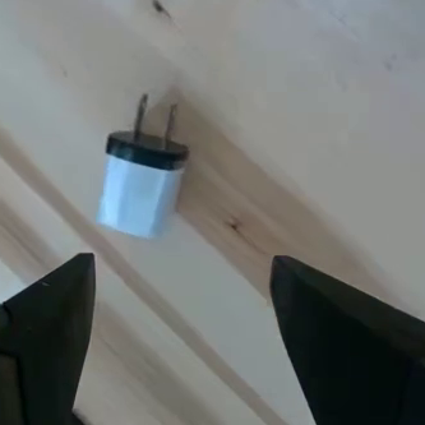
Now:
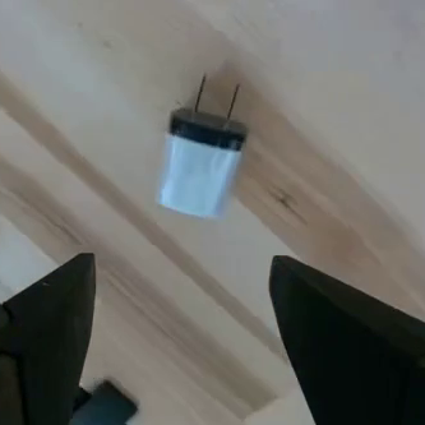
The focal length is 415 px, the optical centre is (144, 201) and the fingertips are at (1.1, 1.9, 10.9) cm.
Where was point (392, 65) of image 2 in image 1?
[336, 87]
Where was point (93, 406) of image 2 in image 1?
out of view
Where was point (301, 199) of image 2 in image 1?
[252, 225]
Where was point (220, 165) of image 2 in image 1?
[155, 185]
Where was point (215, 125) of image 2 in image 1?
[153, 146]
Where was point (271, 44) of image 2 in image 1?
[212, 67]
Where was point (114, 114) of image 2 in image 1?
[71, 137]
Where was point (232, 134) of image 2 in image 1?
[168, 154]
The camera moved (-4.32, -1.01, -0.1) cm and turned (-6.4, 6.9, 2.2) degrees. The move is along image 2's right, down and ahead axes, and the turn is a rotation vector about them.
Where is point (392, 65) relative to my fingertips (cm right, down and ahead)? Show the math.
In image 1: (336, 87)
Lens distortion: small
With the camera's turn undone = (336, 87) rotated by (6.4, -6.9, -2.2) degrees = (279, 36)
Shift in x = 279 - 392 = -113 px
Pixels from centre = 279 - 144 = 135 px
Depth = (focal length * move right - pixels from centre * move ahead) / shift = (415 * (-4.32) - 135 * (-0.1)) / (-113) = (-1792.8 - (-13.5)) / (-113) = -1779.3 / (-113) = 15.7 cm
Right of the camera ~ 9.5 cm
Down from the camera ~ -5.2 cm
From the fingertips = (right, down, depth) - fingertips = (9.5, -5.2, 15.7) - (1.1, 1.9, 10.9) = (8.4, -7.1, 4.8) cm
Would the fingertips close on that exact spot? no
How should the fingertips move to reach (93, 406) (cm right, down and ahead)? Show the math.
In image 1: out of view, so can't triangulate
Estimated depth ~ 23.0 cm
Right of the camera = (x - centre x) * depth / focal length = (93 - 144) * 23.0 / 415 = -2.8 cm
Down from the camera = (y - centre y) * depth / focal length = (406 - 201) * 23.0 / 415 = 11.4 cm
From the fingertips = (right, down, depth) - fingertips = (-2.8, 11.4, 23.0) - (1.1, 1.9, 10.9) = (-3.9, 9.5, 12.1) cm
Would the fingertips close on that exact spot? no
